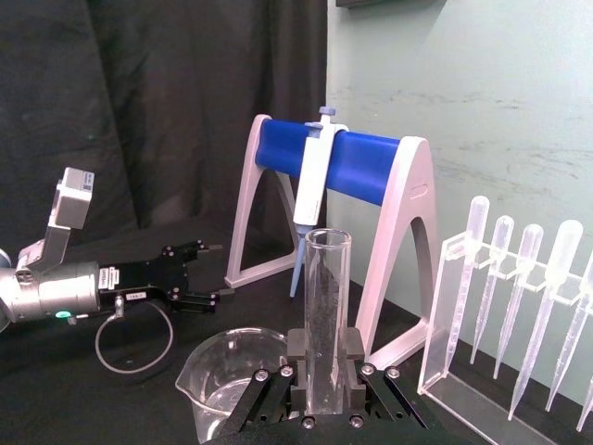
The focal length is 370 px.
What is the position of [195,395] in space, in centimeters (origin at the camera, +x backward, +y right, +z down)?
(-28.4, -7.8, 13.5)

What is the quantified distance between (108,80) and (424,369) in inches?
28.86

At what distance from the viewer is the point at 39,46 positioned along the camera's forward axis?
2.039 ft

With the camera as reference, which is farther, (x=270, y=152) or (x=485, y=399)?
(x=270, y=152)

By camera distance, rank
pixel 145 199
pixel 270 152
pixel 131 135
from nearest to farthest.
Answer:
pixel 270 152, pixel 131 135, pixel 145 199

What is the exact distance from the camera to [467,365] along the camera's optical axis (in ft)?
1.472

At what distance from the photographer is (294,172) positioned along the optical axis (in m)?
0.490

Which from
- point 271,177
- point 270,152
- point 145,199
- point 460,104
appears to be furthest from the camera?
point 271,177

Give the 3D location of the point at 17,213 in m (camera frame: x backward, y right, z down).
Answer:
(-0.688, -0.530, -0.018)

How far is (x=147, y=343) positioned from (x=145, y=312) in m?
0.072

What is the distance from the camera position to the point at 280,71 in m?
0.855

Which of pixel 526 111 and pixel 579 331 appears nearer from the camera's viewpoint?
pixel 579 331

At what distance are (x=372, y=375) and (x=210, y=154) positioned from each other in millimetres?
802

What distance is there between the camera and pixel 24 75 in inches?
24.57

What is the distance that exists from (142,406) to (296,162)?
341 mm

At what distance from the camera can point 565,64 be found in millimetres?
557

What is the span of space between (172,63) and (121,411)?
65.6cm

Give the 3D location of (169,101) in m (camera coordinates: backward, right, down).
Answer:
(-0.784, -0.273, -0.263)

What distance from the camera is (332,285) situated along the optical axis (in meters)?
0.133

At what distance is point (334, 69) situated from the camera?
90.4cm

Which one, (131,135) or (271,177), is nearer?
(131,135)

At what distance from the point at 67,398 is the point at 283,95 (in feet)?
2.373

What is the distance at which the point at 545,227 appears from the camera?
25.26 inches
